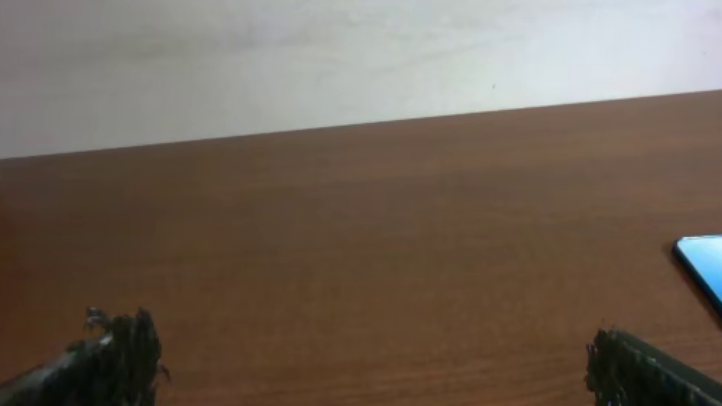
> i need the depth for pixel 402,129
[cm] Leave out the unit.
60.1
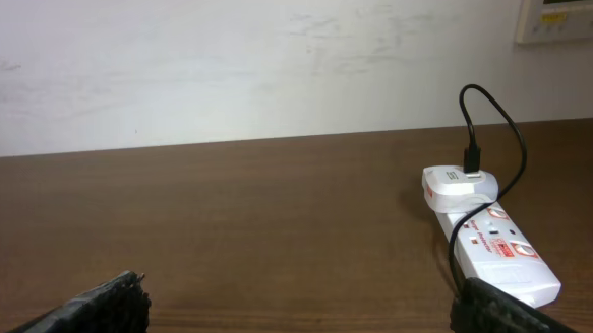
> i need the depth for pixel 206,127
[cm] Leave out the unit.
63.9
